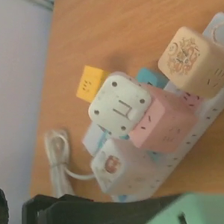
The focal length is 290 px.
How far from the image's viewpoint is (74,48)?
2.293 ft

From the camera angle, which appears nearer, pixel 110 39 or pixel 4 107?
pixel 110 39

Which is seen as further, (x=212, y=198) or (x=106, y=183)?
(x=106, y=183)

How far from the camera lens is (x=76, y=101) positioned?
0.64 m

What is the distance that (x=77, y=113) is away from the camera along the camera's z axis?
0.63 meters

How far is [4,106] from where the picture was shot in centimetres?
78.2

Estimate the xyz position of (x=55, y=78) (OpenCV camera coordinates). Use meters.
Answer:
(-0.142, -0.084, 0.748)

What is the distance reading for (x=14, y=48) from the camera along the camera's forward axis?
818 mm

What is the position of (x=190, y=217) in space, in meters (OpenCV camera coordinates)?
(0.033, 0.044, 0.123)

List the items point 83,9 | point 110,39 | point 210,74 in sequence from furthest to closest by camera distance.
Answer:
1. point 83,9
2. point 110,39
3. point 210,74

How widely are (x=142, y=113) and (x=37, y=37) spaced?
2.070 feet

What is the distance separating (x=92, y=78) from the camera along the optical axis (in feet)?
1.63

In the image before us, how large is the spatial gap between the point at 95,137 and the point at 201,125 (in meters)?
0.21

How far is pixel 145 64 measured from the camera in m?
0.49

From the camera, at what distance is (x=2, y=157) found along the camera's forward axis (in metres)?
0.76

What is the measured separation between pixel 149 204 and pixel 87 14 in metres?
0.61

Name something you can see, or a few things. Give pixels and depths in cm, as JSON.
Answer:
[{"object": "white strip", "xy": [216, 113], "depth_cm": 35.2}]

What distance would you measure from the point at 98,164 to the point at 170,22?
0.818 ft
